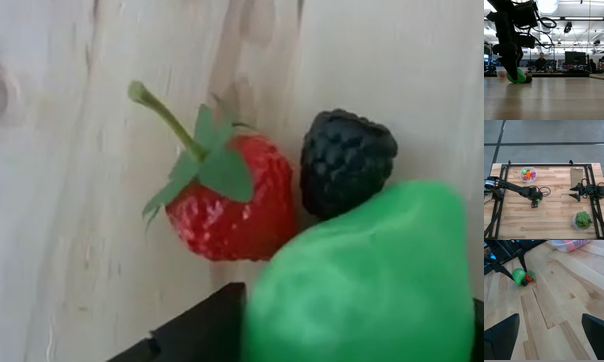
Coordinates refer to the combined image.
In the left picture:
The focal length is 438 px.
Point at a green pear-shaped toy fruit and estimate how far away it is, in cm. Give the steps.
Location: (356, 315)
Opposite edges: (245, 322), (473, 322)
Apparent size = 473 − 245 = 228 px
True size ≈ 4.4 cm
Distance from the camera = focal length × true size / apparent size = 438 × 4.4 / 228 = 8.5 cm
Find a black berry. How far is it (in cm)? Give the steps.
Location: (345, 157)
Opposite edges: (301, 155), (385, 183)
Apparent size = √((385 − 301)² + (183 − 155)²) = 89 px
True size ≈ 2.1 cm
Distance from the camera = focal length × true size / apparent size = 438 × 2.1 / 89 = 10.3 cm
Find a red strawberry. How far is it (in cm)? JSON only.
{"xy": [223, 210], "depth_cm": 10.1}
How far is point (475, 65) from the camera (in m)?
0.12
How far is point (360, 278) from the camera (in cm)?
8.0
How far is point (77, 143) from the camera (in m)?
0.12
